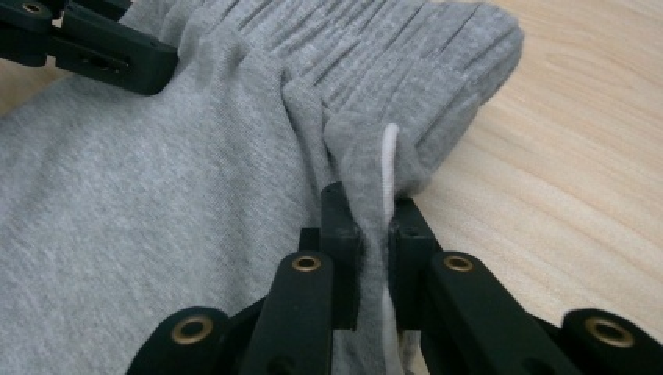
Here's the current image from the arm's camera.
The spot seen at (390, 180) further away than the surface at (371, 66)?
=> No.
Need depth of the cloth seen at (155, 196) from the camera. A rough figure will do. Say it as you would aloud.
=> Eleven centimetres.
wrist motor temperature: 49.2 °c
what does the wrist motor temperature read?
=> the wrist motor temperature reads 49.2 °c.
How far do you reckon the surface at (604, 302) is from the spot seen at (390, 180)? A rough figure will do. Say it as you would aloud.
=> Nine centimetres.
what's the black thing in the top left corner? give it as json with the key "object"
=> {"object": "part of another black robot gripper"}
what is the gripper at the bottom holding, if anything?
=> it's holding a fold of grey fabric with a pale strip along it.
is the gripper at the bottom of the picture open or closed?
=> it's mostly closed, with its jaws pinched together on what's between them.
